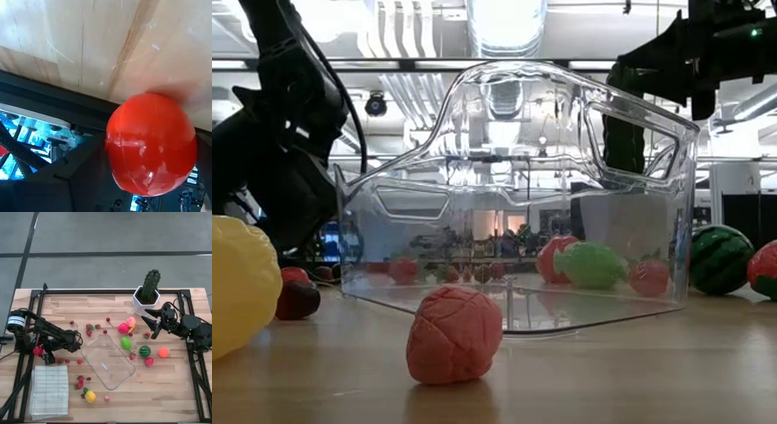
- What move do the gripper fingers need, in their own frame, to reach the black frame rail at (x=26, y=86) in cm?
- 8.2 centimeters left, 2.5 centimeters up and 3.0 centimeters forward to get there.
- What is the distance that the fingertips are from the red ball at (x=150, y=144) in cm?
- I'd put it at 2.4 centimeters.
